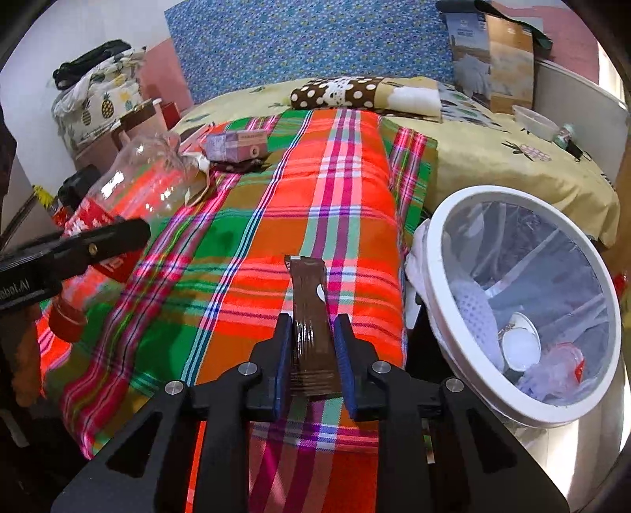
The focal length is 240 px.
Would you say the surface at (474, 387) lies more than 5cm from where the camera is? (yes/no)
yes

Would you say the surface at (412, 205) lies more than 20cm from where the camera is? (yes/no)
yes

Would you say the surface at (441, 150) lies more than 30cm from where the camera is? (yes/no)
yes

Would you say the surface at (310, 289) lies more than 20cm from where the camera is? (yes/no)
no

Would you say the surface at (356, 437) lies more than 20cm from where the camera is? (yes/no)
no

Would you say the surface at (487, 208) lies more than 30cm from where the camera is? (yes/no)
no

